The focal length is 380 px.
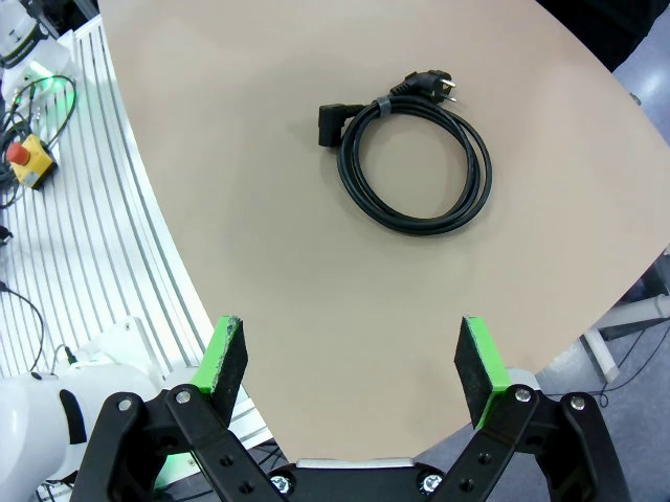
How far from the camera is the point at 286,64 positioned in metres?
0.409

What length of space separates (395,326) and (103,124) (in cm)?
64.6

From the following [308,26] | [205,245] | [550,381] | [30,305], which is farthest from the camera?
[550,381]

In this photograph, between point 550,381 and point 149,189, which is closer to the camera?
point 149,189

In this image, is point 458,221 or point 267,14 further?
point 267,14

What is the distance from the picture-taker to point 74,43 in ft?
2.215

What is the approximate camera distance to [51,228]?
1.819 feet

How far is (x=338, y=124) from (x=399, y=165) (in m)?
0.073

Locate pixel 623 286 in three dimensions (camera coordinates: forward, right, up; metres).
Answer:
(0.323, 0.307, -0.027)

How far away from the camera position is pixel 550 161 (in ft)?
1.175

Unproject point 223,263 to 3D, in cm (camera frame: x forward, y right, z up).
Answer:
(35.8, -11.1, -0.2)

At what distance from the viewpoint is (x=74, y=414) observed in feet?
0.989

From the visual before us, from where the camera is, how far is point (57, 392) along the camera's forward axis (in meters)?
0.295

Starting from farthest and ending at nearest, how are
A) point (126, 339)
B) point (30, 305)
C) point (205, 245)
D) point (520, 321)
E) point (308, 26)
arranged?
1. point (30, 305)
2. point (126, 339)
3. point (308, 26)
4. point (205, 245)
5. point (520, 321)

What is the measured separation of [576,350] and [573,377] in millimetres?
92

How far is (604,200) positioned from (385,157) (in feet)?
0.832

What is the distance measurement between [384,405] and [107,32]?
2.246 feet

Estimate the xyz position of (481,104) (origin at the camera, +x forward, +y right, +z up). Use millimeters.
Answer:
(379, 162, 176)

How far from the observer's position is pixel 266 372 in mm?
332

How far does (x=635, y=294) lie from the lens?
89.5 cm

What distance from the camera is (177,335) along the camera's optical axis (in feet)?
1.606

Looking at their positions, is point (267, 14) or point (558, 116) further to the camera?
point (267, 14)

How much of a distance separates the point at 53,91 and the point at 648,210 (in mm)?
1115
